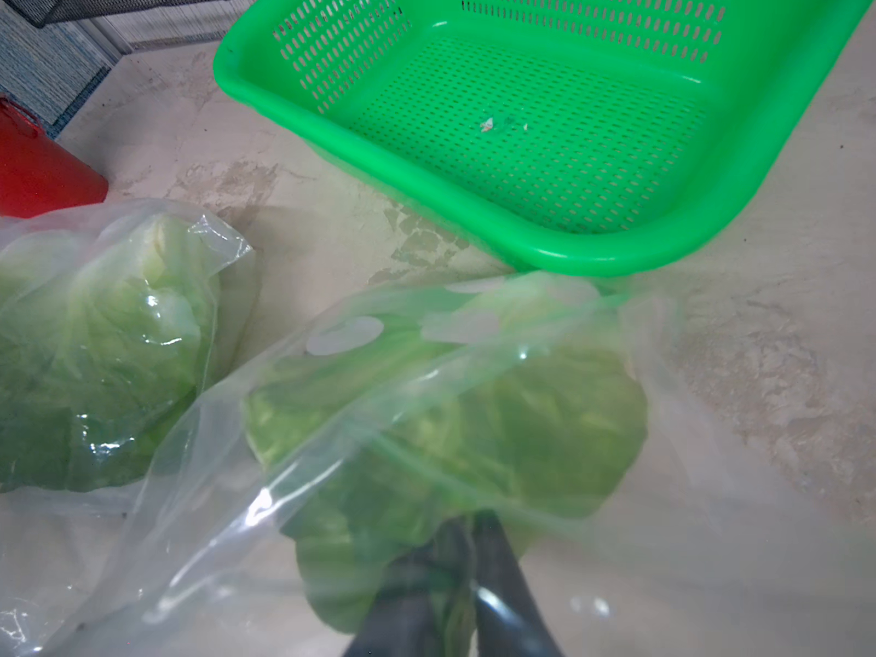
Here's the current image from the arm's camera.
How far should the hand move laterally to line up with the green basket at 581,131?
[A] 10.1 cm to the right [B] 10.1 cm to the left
A
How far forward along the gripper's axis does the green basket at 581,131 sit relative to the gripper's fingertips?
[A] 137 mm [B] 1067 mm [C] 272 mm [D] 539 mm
C
